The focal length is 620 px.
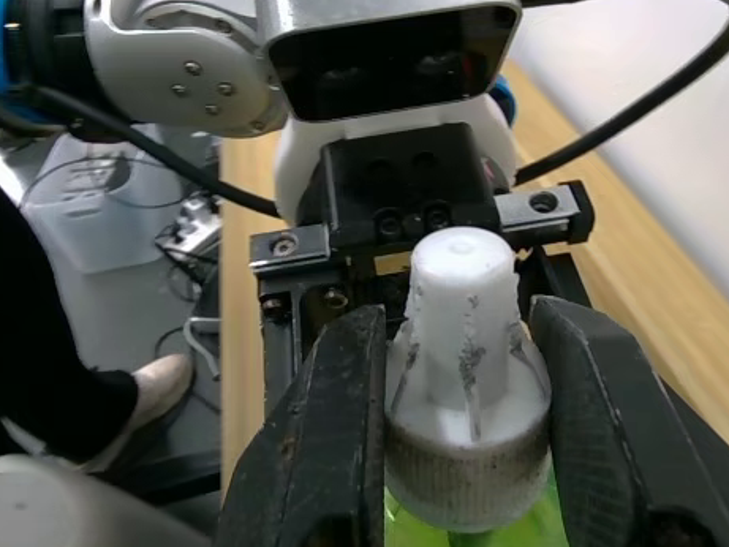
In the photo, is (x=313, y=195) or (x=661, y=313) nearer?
(x=313, y=195)

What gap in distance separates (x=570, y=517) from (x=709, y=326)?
0.980 ft

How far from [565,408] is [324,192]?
0.09m

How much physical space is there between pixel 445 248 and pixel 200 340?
3.750ft

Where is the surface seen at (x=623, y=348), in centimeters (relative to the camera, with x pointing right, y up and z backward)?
(3.1, -0.9, -7.2)

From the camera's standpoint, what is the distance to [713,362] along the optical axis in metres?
0.31

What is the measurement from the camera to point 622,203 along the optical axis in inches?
16.05

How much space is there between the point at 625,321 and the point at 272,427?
12.09 inches

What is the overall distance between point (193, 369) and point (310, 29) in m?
1.11

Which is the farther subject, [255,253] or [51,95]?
[51,95]

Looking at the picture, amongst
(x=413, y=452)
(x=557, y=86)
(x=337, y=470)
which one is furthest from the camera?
(x=557, y=86)

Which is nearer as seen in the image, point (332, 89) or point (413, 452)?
point (413, 452)

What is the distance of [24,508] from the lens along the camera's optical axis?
335mm

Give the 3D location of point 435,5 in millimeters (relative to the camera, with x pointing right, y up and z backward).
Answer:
(11, 42, -94)

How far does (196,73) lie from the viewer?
0.21 m

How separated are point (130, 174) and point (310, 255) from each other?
1222 millimetres

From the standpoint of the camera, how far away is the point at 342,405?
0.07m

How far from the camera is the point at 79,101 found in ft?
0.75

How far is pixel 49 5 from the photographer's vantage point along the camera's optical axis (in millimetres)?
214

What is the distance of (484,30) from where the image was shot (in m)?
0.10

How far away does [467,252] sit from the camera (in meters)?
0.09

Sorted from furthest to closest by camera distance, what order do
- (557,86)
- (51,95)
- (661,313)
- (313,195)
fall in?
1. (557,86)
2. (661,313)
3. (51,95)
4. (313,195)

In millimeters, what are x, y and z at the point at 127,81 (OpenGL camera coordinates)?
(-82, 67, -217)
